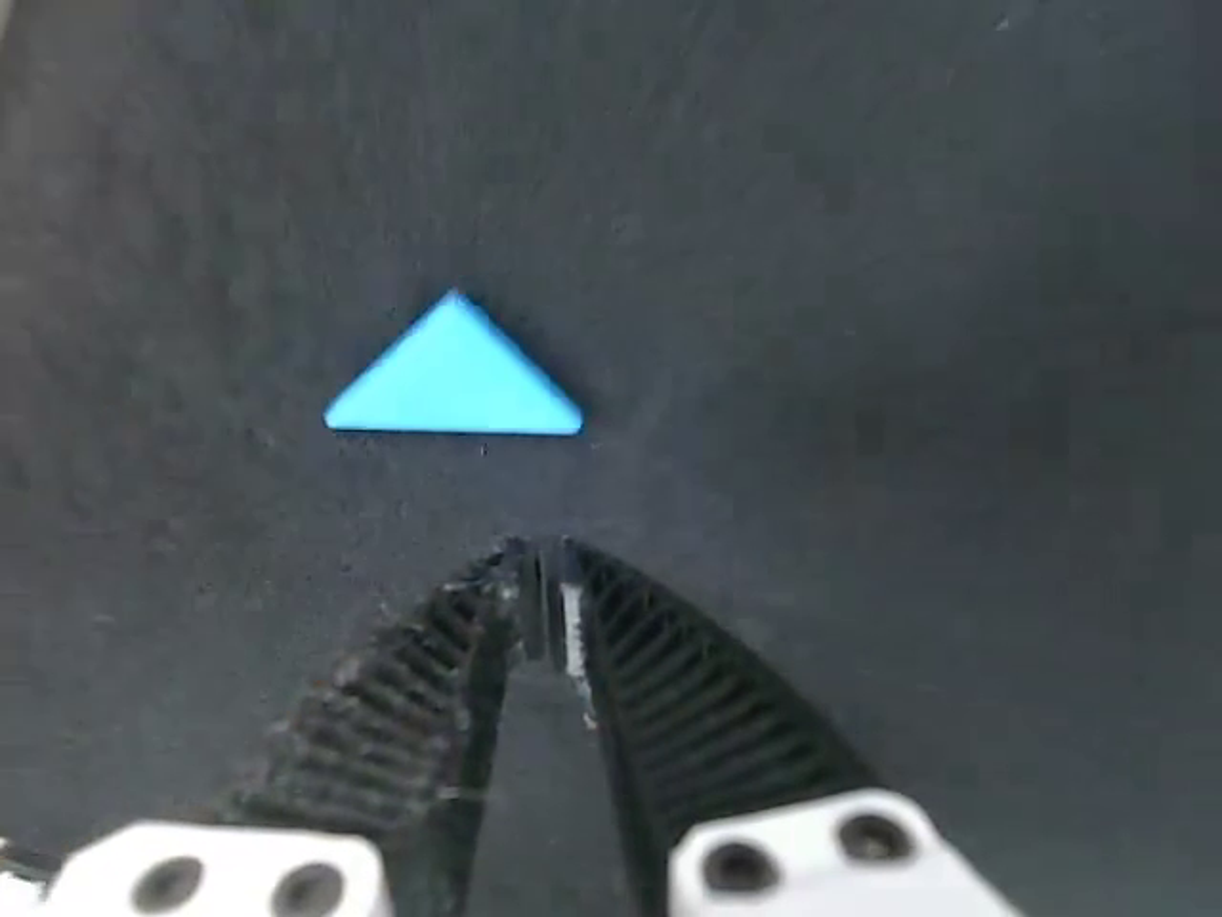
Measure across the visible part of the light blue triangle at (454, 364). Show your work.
Real size ≈ 2.7 cm
Edge pixels: (453, 432), (457, 291)
Apparent size = √((457 - 453)² + (432 - 291)²) = 141 px
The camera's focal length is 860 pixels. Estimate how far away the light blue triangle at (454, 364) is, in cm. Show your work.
Distance from the camera = focal length · real size / apparent size = 860 · 2.7 / 141 = 16.5 cm
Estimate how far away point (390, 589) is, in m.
0.186
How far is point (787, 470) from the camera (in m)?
0.184
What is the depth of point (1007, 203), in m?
0.168
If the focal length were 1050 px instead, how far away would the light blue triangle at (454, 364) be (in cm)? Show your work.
Distance from the camera = focal length · real size / apparent size = 1050 · 2.7 / 141 = 20.1 cm
